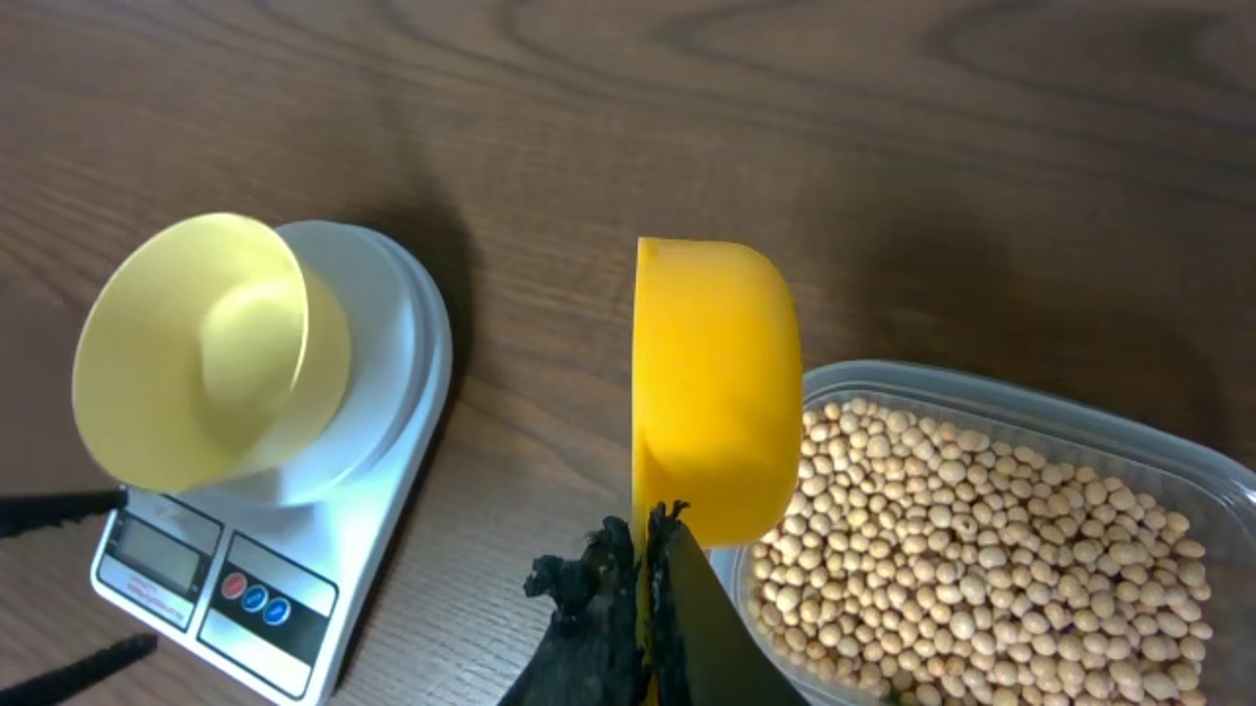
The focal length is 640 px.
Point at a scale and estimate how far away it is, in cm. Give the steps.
Position in the image: (238, 561)
Endpoints: (193, 650), (418, 264)
Apparent span = sqrt((418 - 193)^2 + (650 - 264)^2) = 447 px
Actual span ≈ 21.5 cm
Distance = focal length * actual span / apparent span = 640 * 21.5 / 447 = 30.8 cm
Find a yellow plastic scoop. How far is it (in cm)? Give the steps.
Position in the image: (717, 352)
Endpoints: (633, 391), (800, 397)
Apparent span = sqrt((800 - 633)^2 + (397 - 391)^2) = 167 px
Actual span ≈ 3.1 cm
Distance = focal length * actual span / apparent span = 640 * 3.1 / 167 = 11.9 cm
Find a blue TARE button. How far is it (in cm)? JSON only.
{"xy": [256, 597], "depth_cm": 29.7}
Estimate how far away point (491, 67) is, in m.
0.367
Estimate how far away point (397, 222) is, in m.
0.355
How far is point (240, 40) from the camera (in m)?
0.422
